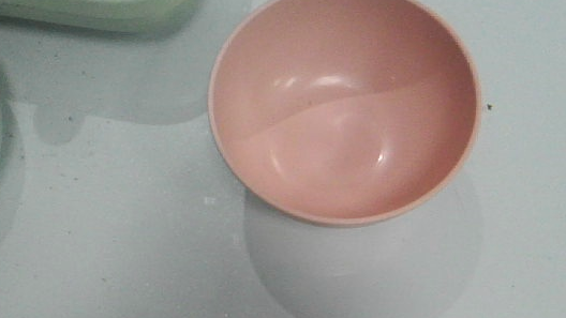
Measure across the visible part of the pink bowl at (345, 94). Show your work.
True size ~ 13.8 cm
Opposite edges: (209, 106), (478, 106)
Size in pixels = 478 - 209 = 269 px
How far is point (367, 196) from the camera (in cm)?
29.5
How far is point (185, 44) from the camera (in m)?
0.347
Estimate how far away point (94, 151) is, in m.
0.327
